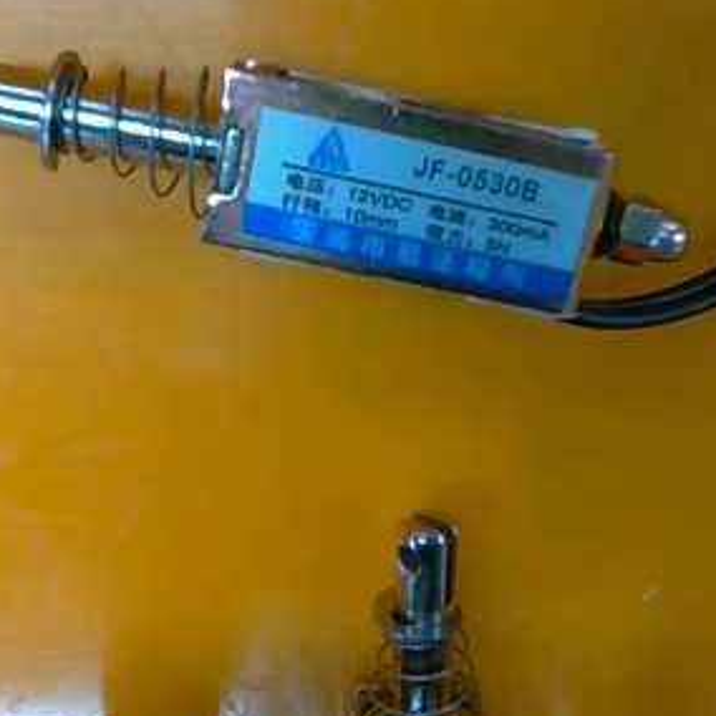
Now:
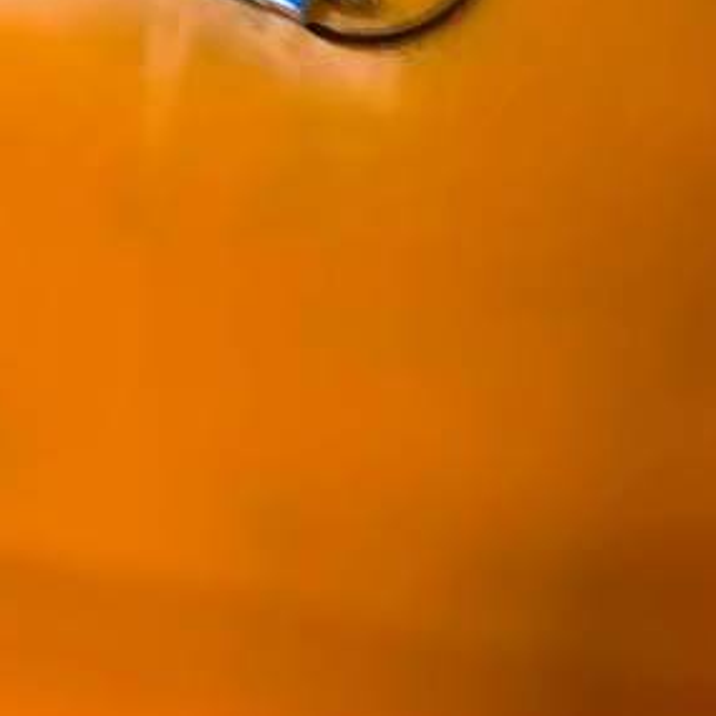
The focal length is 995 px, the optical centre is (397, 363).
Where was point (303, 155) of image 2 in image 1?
[556, 506]
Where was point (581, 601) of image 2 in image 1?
out of view
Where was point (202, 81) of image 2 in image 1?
[352, 420]
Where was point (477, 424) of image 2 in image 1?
out of view
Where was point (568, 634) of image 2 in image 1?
out of view
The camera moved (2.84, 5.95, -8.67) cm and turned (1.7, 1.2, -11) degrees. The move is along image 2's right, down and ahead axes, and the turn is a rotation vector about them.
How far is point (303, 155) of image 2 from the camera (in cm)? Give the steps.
In image 1: (556, 506)
Lens distortion: small
Without the rotation = (556, 506) rotated by (-1.7, -1.2, 11) degrees = (503, 561)
Disparity in y = 561 - 155 = 406 px
Pixels from centre = 561 - 363 = 198 px
Depth = (focal length * move down - pixels from centre * move ahead) / disparity = (995 * 5.95 - 198 * (-8.67)) / 406 = (5920.25 - (-1716.66)) / 406 = 7636.91 / 406 = 18.8 cm
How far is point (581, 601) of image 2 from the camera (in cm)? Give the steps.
In image 1: out of view, so can't triangulate
Depth ~ 21.7 cm
